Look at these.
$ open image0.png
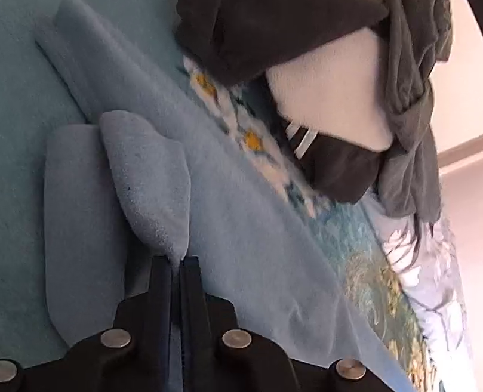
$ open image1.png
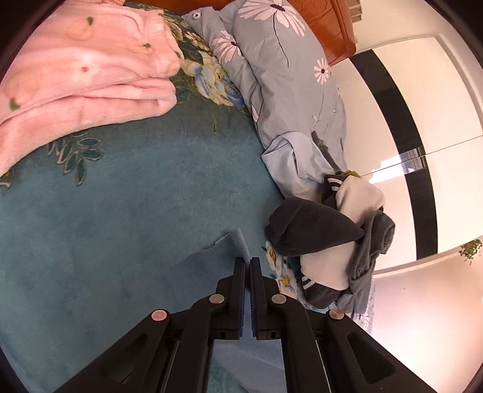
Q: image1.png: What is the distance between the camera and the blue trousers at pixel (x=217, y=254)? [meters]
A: 0.222 metres
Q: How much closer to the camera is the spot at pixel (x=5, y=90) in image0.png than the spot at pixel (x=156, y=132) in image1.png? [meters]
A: 0.065 metres
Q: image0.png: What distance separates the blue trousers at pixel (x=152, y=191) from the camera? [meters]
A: 0.142 metres
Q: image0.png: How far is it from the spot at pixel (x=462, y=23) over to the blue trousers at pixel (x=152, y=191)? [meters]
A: 1.796 metres
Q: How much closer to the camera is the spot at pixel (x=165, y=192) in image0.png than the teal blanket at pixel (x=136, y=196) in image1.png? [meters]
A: 0.024 metres
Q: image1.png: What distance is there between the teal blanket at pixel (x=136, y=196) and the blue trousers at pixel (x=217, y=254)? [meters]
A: 0.117 metres
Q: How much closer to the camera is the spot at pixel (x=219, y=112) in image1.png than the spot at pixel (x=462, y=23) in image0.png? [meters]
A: 1.026 metres
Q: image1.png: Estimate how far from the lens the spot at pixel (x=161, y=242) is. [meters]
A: 0.182 metres
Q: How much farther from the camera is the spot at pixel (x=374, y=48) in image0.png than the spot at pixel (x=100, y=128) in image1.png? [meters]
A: 0.173 metres
